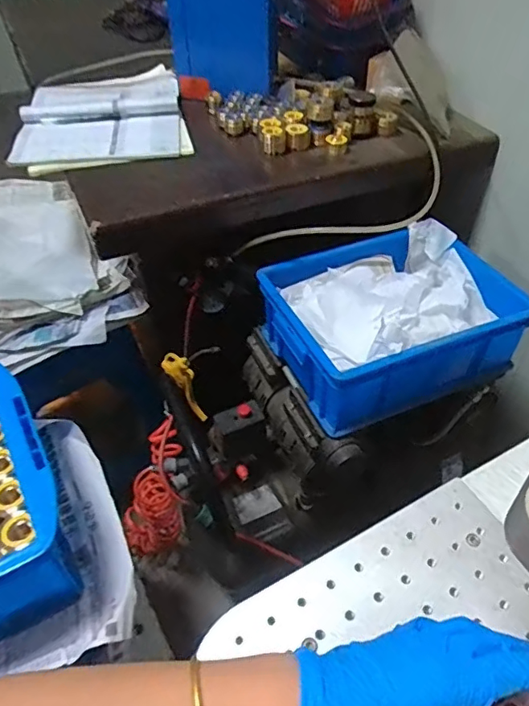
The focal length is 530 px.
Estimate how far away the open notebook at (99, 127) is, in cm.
92.7
